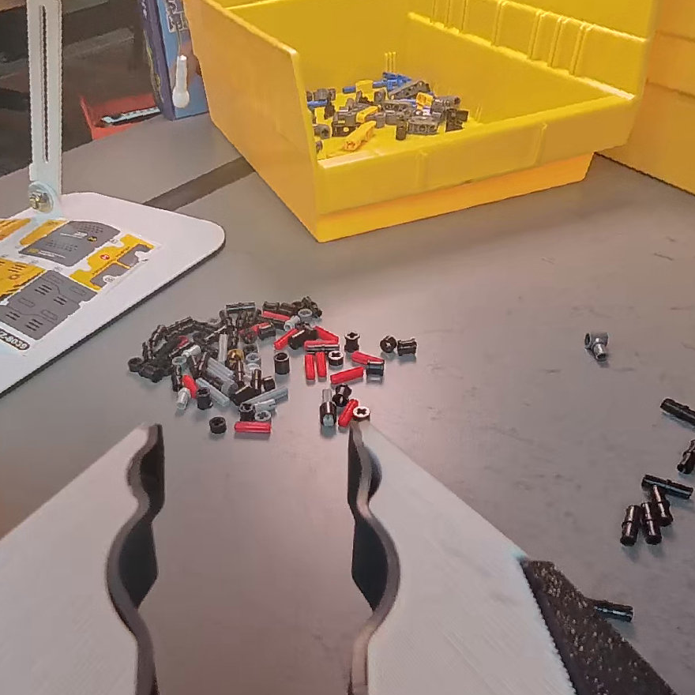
[INFO] closer to viewer the point at (84, 440) vs the point at (33, 58): The point at (84, 440).
[INFO] distance between the point at (516, 571) and the point at (239, 154): 0.509 m.
[INFO] measured depth of the point at (239, 154): 0.555 m.
[INFO] depth at the point at (445, 622): 0.080 m.
[INFO] the point at (443, 471) depth (from camera): 0.256 m.
[INFO] foreground pick, the point at (516, 571) vs the point at (404, 469): The point at (516, 571).
